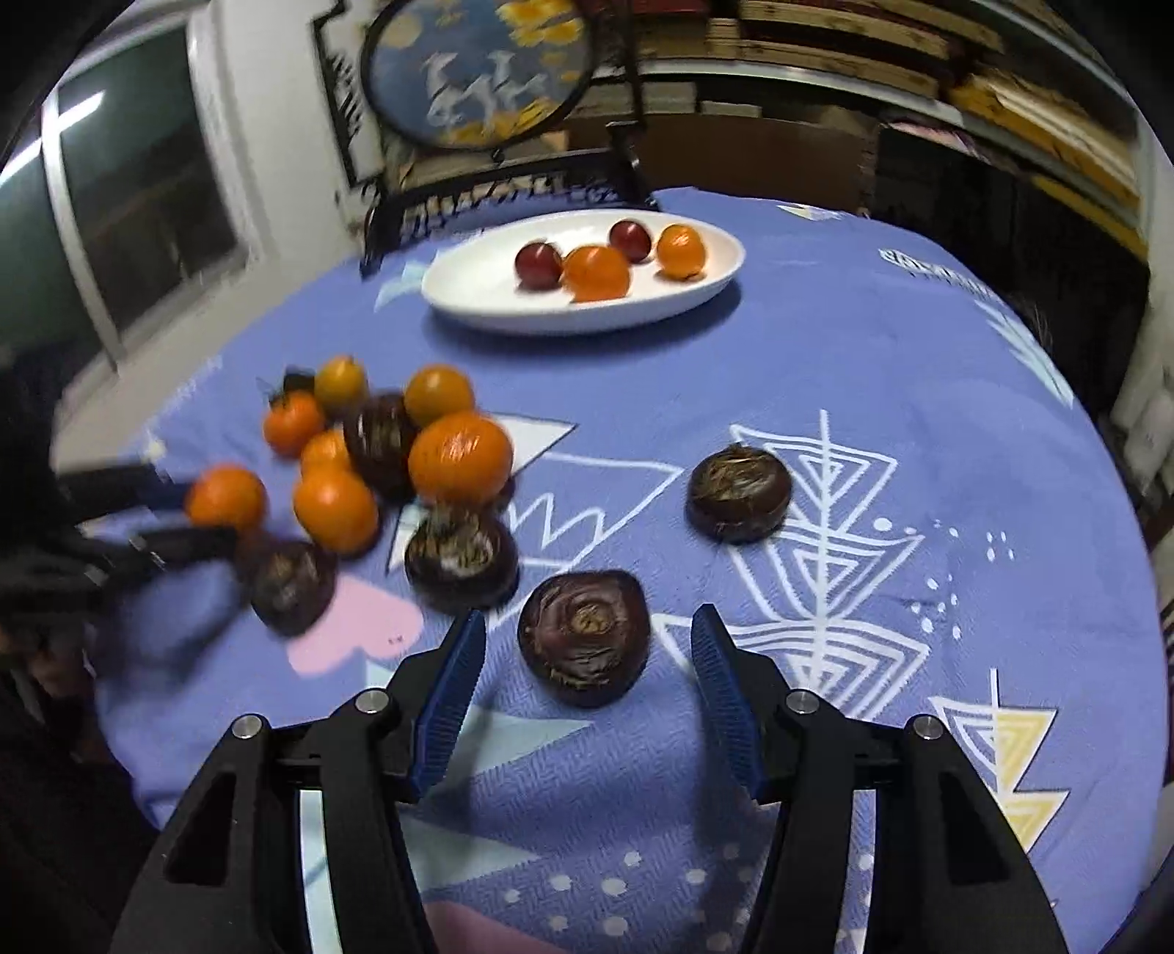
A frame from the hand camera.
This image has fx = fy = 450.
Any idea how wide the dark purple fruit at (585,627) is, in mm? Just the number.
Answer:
40
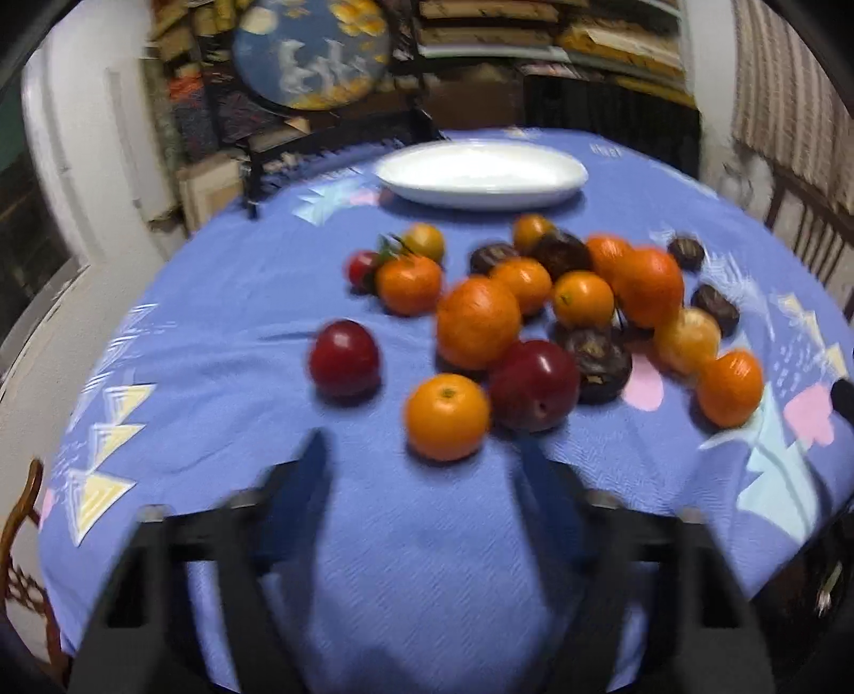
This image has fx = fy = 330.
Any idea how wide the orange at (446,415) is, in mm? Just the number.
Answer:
33
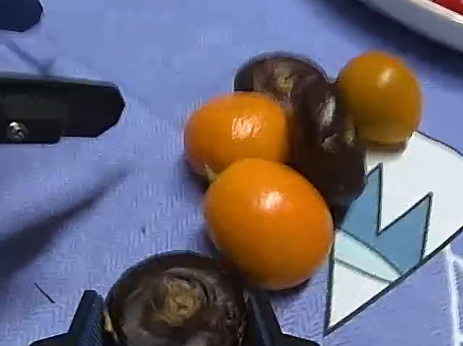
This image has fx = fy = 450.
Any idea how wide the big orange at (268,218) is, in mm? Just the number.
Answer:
39
